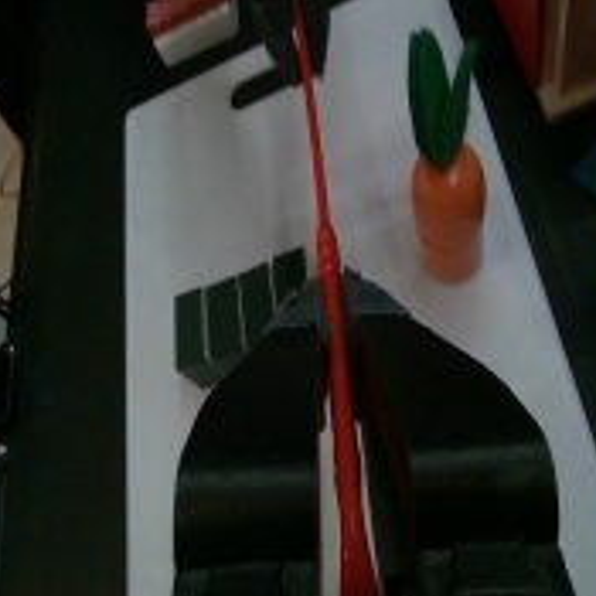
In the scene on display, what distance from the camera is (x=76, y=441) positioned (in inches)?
14.85

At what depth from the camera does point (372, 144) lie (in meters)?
0.369

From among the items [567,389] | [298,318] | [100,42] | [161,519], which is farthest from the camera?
[100,42]

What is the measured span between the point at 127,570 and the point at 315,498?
0.301 m

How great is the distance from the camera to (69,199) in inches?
17.78

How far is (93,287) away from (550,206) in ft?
1.068

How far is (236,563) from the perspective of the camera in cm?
7.5

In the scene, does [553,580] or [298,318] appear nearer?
[553,580]

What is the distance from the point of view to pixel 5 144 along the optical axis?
1625mm

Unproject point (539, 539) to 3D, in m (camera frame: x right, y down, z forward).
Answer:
(0.033, 0.025, 0.074)

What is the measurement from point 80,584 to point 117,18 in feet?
1.227

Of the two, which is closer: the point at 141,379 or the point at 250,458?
the point at 250,458

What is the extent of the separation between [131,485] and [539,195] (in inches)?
11.47

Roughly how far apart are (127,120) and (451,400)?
0.427 meters

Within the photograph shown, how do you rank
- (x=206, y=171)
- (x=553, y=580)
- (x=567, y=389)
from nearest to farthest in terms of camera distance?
(x=553, y=580) < (x=567, y=389) < (x=206, y=171)

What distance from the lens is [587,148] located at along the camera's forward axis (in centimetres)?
32.0

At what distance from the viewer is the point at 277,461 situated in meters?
0.076

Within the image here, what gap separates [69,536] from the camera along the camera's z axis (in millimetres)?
357

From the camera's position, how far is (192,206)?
15.95 inches

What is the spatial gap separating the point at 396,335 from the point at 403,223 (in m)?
0.249

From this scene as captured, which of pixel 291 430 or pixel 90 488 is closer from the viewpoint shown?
pixel 291 430

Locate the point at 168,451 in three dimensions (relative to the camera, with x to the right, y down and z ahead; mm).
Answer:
(-83, 73, 352)

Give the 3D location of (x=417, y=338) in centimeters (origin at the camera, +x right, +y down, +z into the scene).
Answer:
(2.3, 0.6, 10.2)
